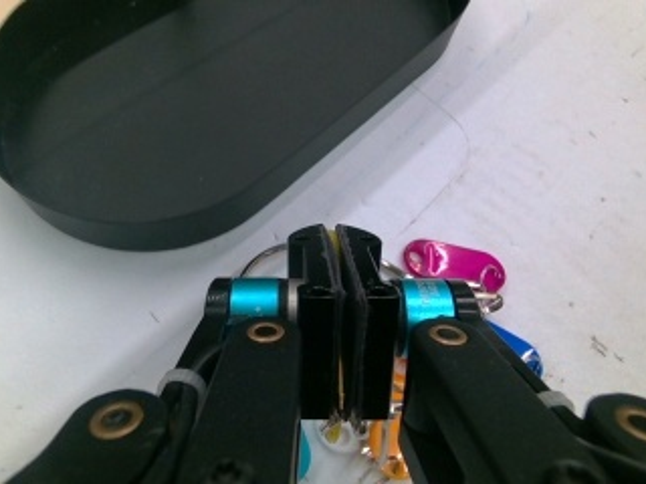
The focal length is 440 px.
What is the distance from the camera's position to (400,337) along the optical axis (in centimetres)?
8.5

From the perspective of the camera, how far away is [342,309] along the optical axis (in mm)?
85

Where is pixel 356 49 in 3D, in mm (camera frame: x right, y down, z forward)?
(20, -117, 267)

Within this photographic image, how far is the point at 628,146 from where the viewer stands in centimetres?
26.8

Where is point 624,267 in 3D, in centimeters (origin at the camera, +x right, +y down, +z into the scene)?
(15.1, 1.3, 23.2)

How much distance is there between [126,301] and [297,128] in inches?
4.87

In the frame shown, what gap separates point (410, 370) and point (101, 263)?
160 mm

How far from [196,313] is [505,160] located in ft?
0.603

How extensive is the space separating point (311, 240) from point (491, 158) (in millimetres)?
173

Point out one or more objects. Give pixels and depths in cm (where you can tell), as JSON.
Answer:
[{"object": "ring", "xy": [265, 255]}, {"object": "empty tray", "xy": [65, 202]}, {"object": "magenta tag", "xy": [455, 265], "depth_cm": 21.3}]

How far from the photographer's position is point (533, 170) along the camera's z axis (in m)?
0.249

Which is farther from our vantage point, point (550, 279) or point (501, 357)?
point (550, 279)

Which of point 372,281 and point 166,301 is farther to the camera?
point 166,301

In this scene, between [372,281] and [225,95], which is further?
[225,95]

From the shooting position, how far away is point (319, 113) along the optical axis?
24.1 cm

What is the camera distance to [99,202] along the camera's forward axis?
198 millimetres

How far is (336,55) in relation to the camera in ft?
0.860

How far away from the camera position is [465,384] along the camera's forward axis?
0.062 m
